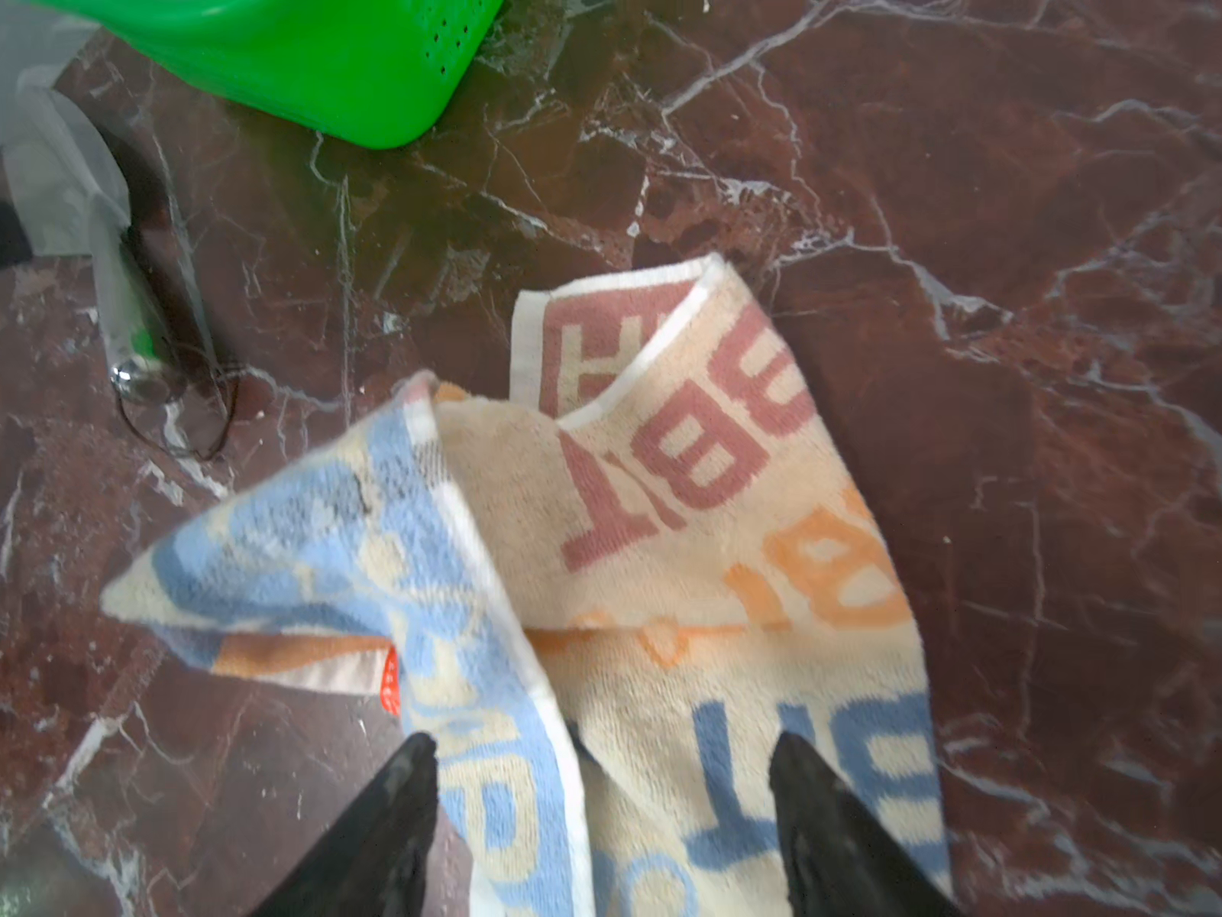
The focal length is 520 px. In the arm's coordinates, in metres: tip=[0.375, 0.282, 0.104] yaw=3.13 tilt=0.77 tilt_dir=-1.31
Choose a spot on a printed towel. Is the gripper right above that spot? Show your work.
Printed towel: at (609, 552)
Going straight down, the gripper lands at: (656, 691)
Offset right in the image ≈ -0.008 m
Offset up in the image ≈ 0.040 m
Image right, in the arm's axes = (cos(yaw), sin(yaw)) = (cos(3.13), sin(3.13)) = (-1.000, 0.012)
Image up, in the arm's axes = (-sin(yaw), cos(yaw)) = (-0.012, -1.000)
Move = offset right * image right + offset up * image up = -0.008 * (-1.000, 0.012) + 0.040 * (-0.012, -1.000) = (0.008, -0.040) m
Goal = tip + move = (0.375, 0.282) + (0.008, -0.040) = (0.383, 0.242) m
Distance to move = sqrt(0.008^2 + (-0.040)^2) = 0.041 m
Lined up (within 0.02 m)? 0.041 >= 0.02, so no
